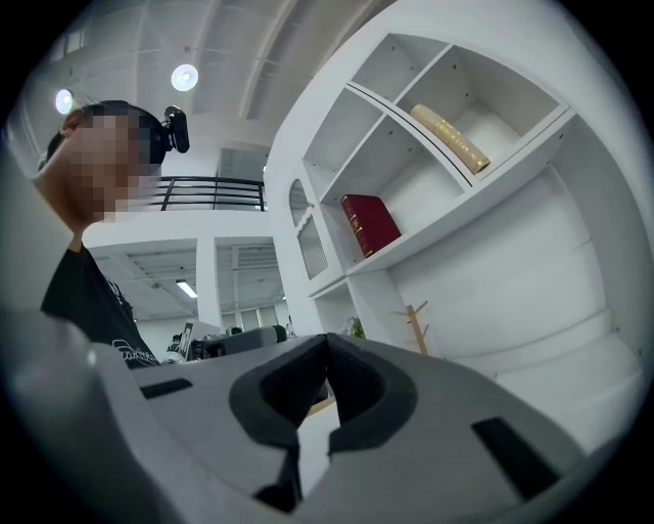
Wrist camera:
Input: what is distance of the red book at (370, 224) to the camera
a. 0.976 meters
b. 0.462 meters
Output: b. 0.462 meters
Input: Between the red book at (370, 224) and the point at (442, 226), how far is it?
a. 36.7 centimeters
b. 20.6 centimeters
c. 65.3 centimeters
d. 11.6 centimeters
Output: b. 20.6 centimeters
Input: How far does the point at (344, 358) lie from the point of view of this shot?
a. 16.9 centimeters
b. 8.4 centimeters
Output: b. 8.4 centimeters
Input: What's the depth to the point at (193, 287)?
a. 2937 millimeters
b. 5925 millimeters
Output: a. 2937 millimeters
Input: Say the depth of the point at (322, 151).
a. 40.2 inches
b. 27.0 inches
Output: b. 27.0 inches
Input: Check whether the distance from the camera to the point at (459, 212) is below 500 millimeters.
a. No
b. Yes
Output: b. Yes
